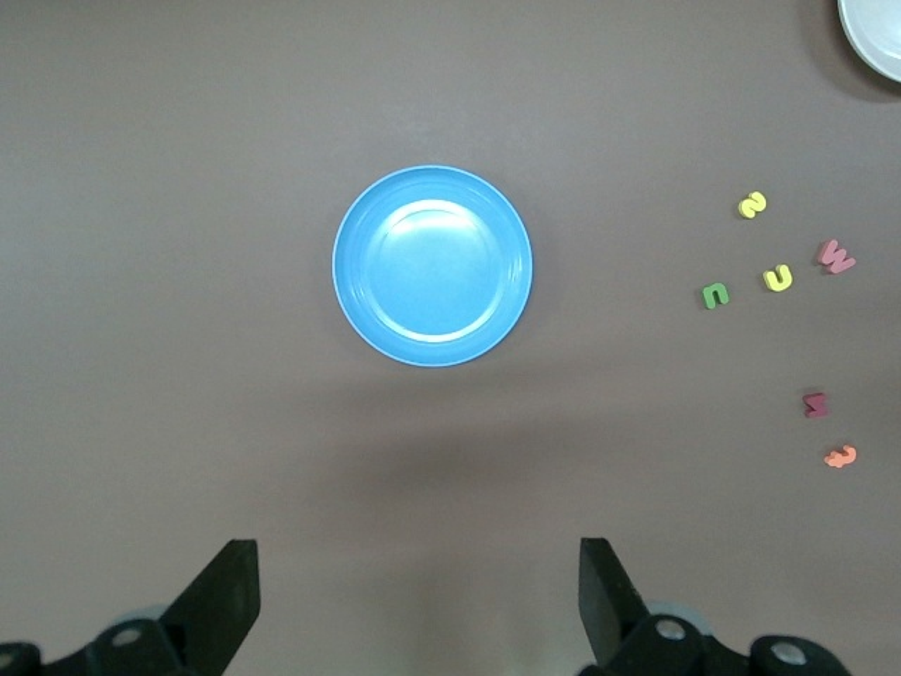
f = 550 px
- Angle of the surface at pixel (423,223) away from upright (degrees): 89
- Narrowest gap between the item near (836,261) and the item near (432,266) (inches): 12
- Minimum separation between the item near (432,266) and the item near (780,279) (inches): 10
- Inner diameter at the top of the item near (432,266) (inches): 7
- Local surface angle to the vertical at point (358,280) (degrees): 69
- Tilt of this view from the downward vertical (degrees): 9
